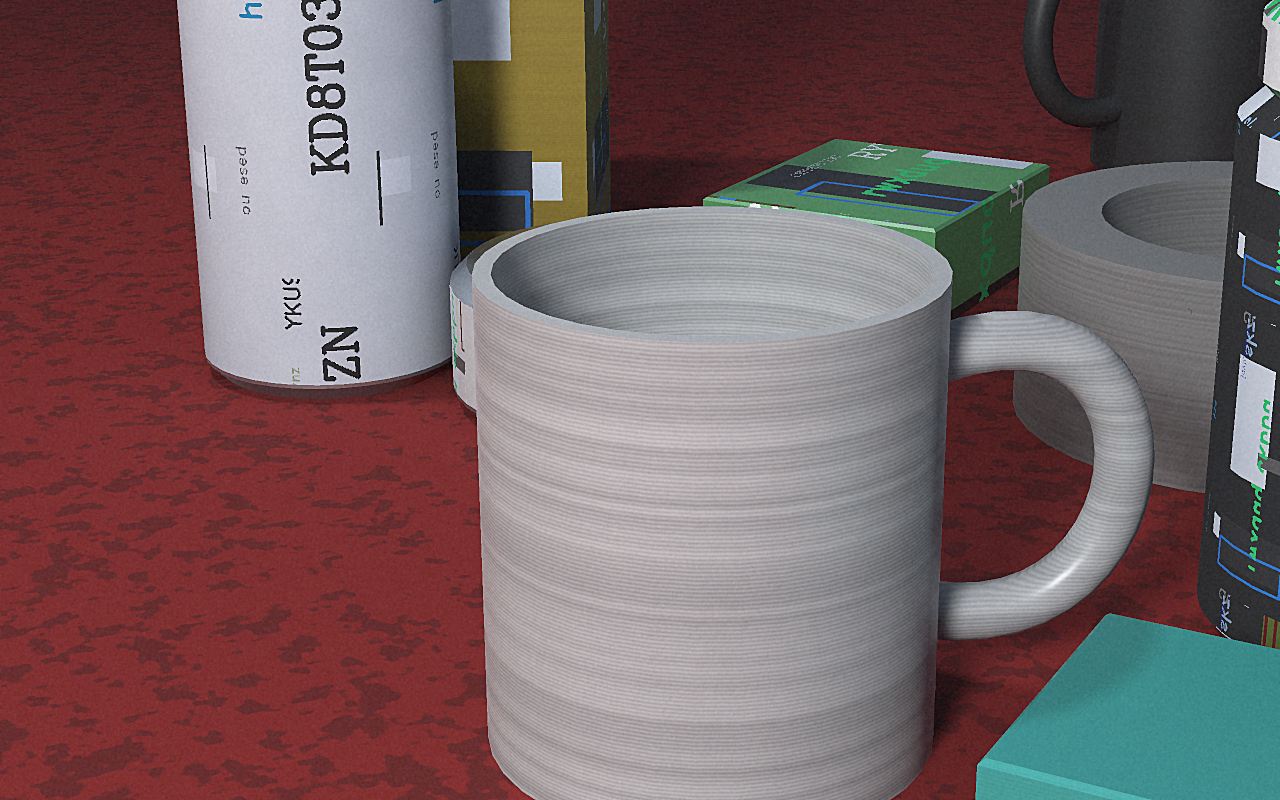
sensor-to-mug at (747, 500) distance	0.324 metres
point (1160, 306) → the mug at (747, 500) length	0.178 metres
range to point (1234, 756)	0.302 metres
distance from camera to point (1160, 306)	0.470 metres
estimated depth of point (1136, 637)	0.337 metres
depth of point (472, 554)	0.450 metres
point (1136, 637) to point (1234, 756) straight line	0.038 metres
